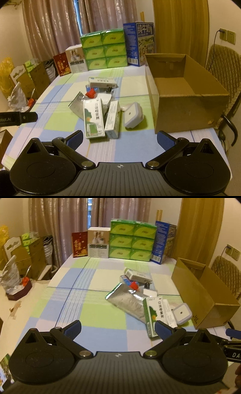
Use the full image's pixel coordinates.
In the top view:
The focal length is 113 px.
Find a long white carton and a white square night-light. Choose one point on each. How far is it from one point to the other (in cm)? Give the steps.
Long white carton: at (102, 82), depth ≈ 47.8 cm
White square night-light: at (132, 115), depth ≈ 30.8 cm
Gap in the image plane ≈ 16.6 cm
Depth gap = 47.8 - 30.8 = 17.0 cm
Distance = √(gap in the image plane² + depth gap²) = √(16.6² + 17.0²) = 23.8 cm
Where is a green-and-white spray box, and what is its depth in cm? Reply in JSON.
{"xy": [93, 119], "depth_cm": 31.9}
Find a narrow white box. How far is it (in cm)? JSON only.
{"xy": [112, 119], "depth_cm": 32.5}
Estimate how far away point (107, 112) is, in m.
0.368
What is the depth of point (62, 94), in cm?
53.0
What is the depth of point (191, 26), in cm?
56.7
